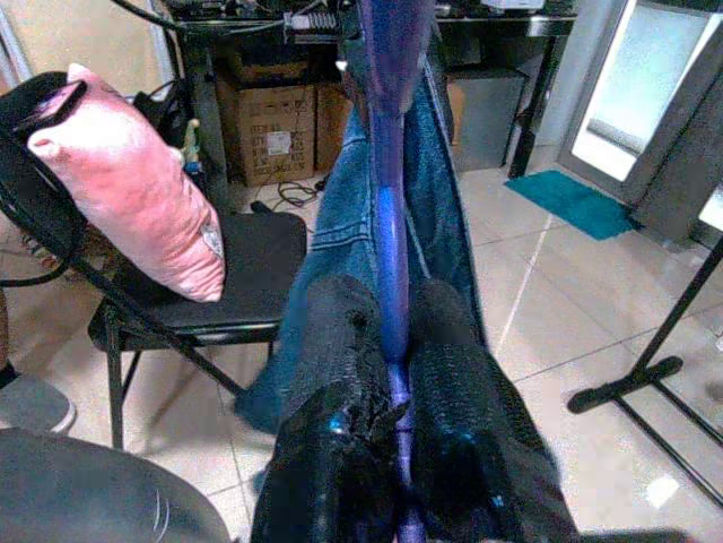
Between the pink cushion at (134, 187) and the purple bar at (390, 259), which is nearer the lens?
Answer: purple bar
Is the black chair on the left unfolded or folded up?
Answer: The black chair is unfolded.
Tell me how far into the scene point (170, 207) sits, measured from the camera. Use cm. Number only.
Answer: 70.7
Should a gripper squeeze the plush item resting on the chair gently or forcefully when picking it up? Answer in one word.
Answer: Gently
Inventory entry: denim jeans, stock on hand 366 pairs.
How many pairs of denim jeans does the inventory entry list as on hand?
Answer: The entry lists 366 pairs of denim jeans on hand.
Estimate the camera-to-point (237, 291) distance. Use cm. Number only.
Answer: 85.3
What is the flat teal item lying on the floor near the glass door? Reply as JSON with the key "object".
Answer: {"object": "mat"}
